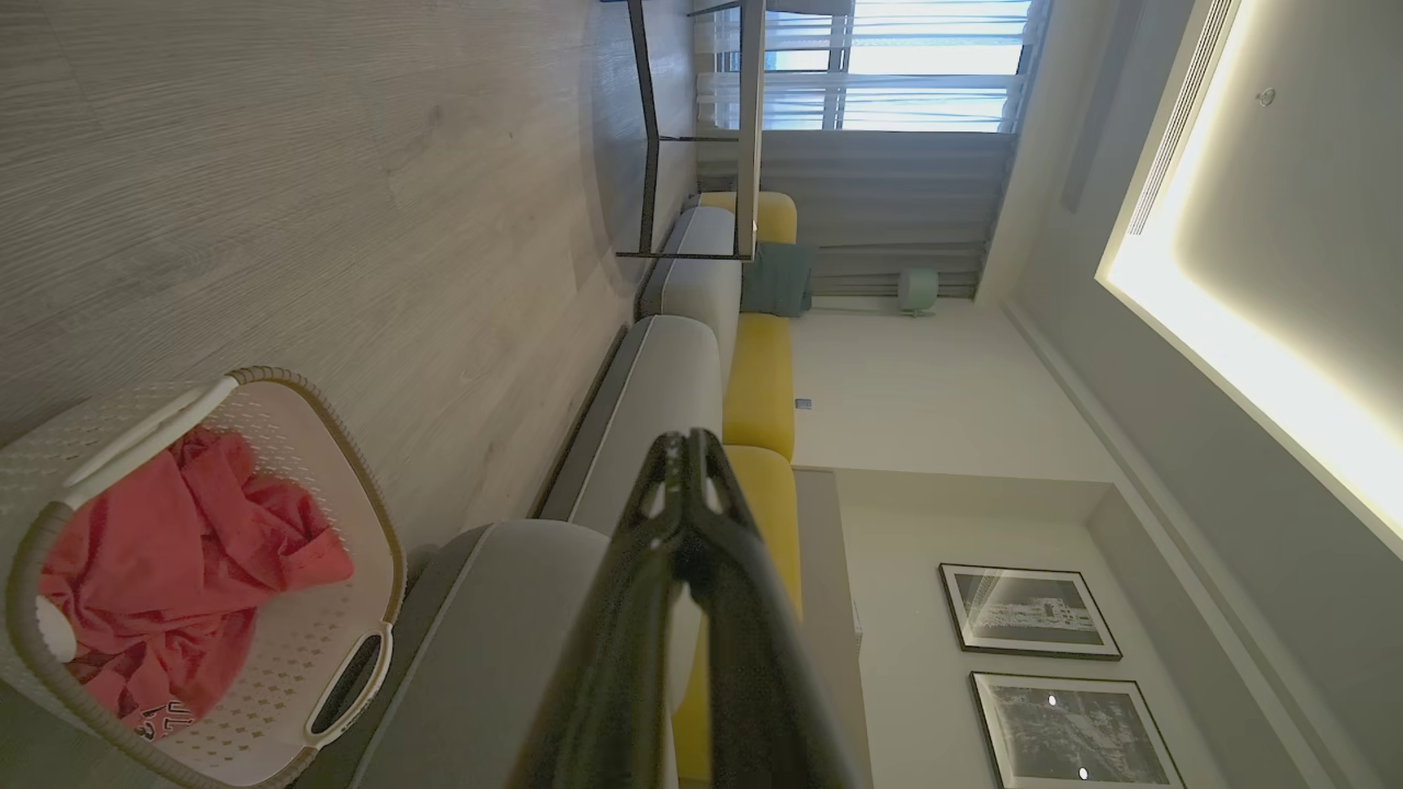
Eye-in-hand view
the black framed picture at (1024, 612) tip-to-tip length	0.67 m
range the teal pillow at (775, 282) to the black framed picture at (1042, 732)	2.47 m
